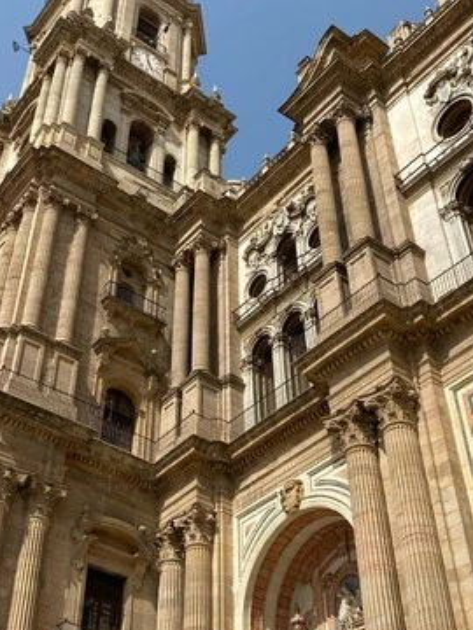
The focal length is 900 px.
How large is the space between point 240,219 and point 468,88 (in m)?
8.63

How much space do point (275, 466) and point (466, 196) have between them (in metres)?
7.16

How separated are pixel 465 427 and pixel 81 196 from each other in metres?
14.1

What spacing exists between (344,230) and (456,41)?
5282mm

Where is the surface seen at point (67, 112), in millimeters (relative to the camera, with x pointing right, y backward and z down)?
(-5406, -28260, -6476)

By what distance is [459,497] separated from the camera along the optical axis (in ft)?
50.4

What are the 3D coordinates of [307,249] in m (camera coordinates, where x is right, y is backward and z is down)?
(1.83, -23.48, -1.71)

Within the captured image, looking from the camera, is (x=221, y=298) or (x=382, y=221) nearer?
(x=382, y=221)

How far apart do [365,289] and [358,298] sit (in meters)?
0.23

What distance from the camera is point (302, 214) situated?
959 inches

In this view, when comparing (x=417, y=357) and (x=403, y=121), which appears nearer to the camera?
(x=417, y=357)

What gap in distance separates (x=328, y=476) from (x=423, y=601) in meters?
4.65

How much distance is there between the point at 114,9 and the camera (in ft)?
116

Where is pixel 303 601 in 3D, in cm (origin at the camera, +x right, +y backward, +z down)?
(140, -1951, 605)

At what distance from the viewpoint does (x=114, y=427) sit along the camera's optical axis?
23147 millimetres

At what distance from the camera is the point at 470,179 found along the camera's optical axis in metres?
19.3

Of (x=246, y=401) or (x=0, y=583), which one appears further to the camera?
(x=246, y=401)

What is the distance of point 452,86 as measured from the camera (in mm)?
20928

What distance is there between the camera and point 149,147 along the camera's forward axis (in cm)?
3161

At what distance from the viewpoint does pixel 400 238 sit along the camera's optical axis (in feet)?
64.6

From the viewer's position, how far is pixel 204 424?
22271mm

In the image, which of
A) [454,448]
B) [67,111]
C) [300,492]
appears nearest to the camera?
[454,448]

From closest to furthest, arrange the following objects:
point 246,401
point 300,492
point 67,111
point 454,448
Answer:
1. point 454,448
2. point 300,492
3. point 246,401
4. point 67,111
